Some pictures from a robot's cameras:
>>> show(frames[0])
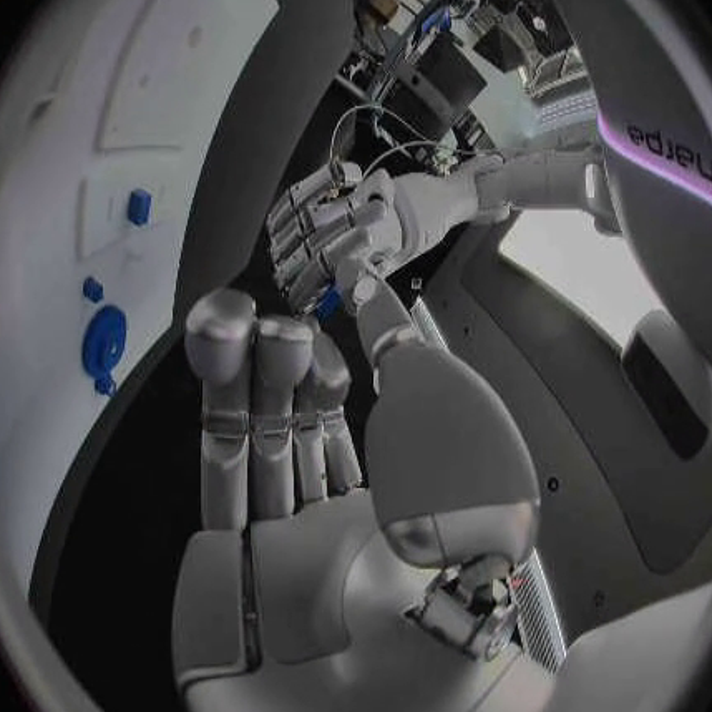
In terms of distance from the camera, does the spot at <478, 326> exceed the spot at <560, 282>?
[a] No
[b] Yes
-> b
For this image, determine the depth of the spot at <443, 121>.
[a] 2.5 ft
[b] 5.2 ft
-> a
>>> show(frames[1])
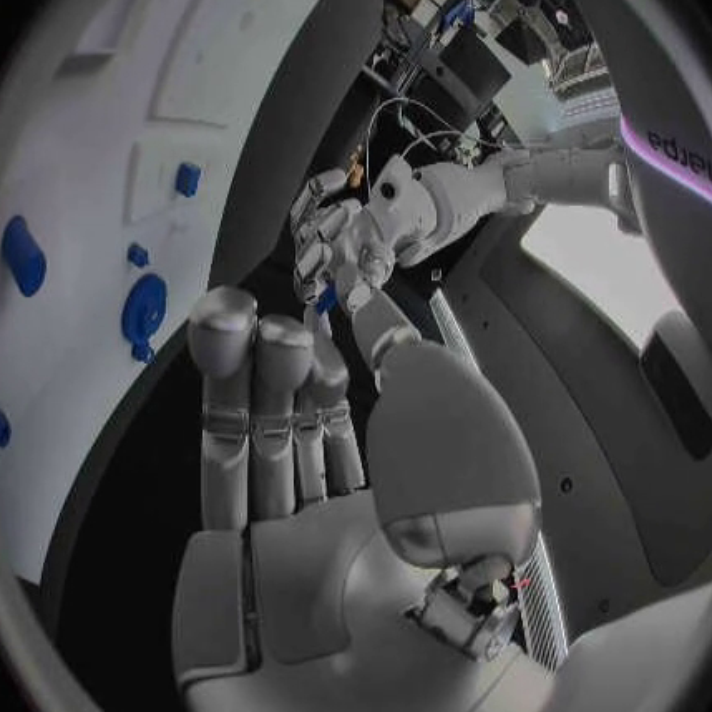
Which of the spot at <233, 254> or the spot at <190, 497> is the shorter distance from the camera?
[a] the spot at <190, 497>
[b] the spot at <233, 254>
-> b
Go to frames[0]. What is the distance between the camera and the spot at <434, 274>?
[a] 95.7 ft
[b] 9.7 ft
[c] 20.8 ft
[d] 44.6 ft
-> b
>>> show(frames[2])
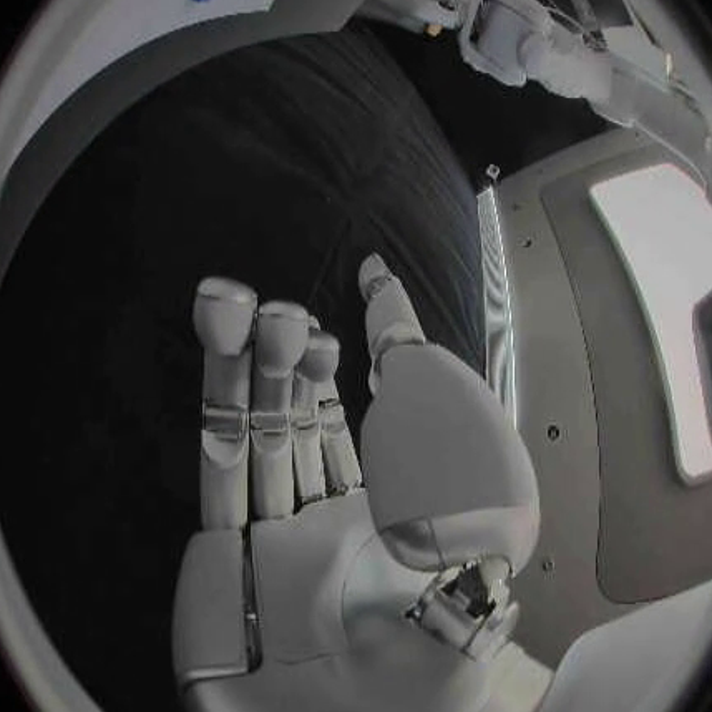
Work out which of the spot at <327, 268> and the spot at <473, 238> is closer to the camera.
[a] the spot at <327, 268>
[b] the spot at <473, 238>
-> a
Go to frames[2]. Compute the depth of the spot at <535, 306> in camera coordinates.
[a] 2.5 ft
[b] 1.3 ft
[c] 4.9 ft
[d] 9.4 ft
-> c
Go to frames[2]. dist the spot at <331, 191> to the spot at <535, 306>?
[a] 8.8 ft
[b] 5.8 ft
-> b
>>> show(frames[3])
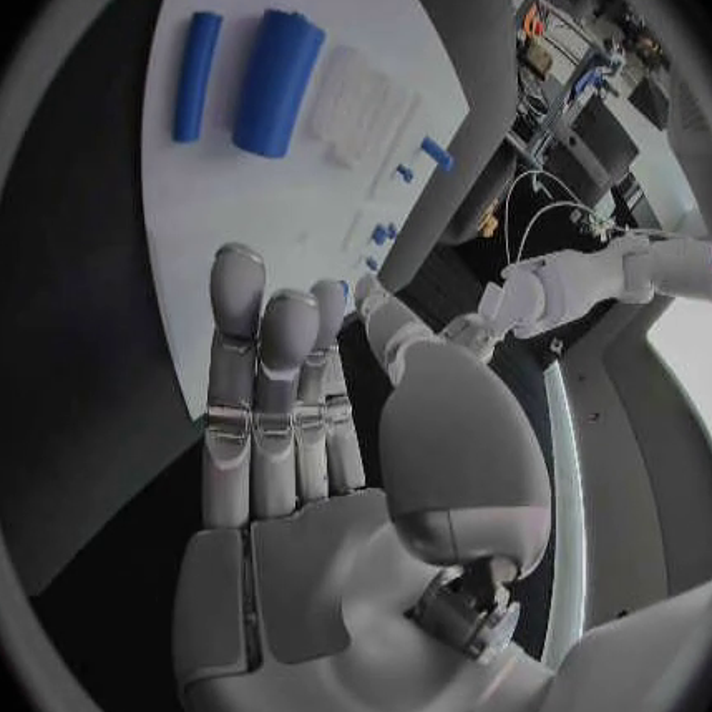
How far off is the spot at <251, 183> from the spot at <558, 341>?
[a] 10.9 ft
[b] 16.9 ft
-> a
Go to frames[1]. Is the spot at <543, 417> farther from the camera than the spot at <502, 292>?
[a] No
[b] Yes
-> a
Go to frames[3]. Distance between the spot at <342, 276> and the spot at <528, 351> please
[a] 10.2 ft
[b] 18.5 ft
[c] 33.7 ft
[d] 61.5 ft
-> a
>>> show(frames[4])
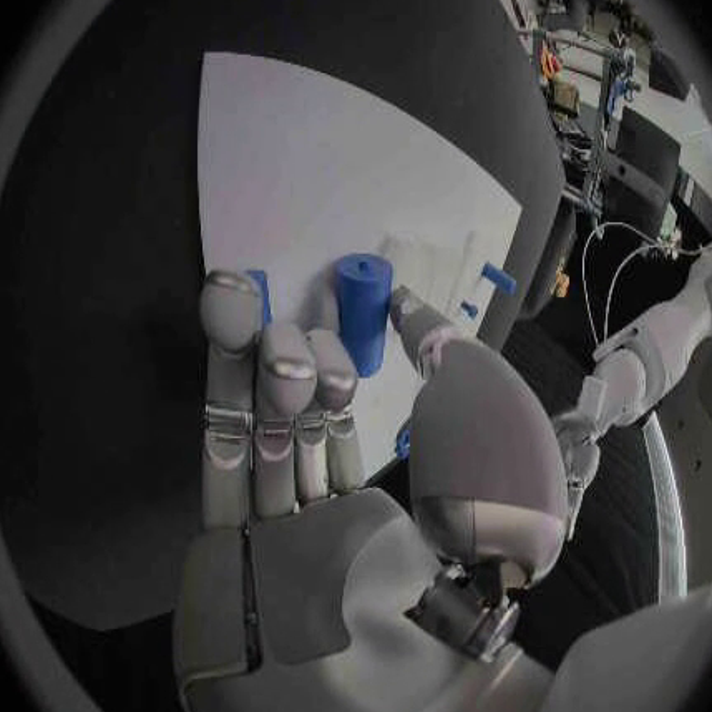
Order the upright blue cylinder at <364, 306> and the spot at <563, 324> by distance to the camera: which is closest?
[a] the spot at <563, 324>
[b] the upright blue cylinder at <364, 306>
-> b
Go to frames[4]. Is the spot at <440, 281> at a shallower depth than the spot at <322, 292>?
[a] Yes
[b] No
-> b
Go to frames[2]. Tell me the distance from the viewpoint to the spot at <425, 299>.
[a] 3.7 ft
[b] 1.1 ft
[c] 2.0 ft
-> a
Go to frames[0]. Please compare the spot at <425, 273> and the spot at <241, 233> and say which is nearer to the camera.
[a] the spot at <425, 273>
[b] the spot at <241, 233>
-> b
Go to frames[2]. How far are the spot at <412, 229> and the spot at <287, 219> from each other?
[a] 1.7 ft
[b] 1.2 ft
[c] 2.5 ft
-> c
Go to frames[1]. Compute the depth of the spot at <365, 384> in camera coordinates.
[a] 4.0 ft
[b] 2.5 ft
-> a
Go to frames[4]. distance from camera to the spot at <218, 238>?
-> 0.3 ft.
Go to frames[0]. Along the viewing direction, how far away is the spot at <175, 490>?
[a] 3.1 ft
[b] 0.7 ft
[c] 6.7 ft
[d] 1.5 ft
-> d
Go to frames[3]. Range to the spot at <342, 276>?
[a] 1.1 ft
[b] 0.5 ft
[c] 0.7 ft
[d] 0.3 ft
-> a
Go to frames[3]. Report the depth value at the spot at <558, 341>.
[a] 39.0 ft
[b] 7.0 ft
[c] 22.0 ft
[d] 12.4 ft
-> b
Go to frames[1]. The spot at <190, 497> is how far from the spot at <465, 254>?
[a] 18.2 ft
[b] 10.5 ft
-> b
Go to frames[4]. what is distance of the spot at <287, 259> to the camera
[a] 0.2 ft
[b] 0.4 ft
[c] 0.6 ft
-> b
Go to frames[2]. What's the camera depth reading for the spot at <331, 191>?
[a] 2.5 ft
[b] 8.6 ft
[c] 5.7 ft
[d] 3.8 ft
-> a
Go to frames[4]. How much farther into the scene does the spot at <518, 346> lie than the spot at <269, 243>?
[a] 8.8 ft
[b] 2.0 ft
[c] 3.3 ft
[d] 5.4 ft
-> d
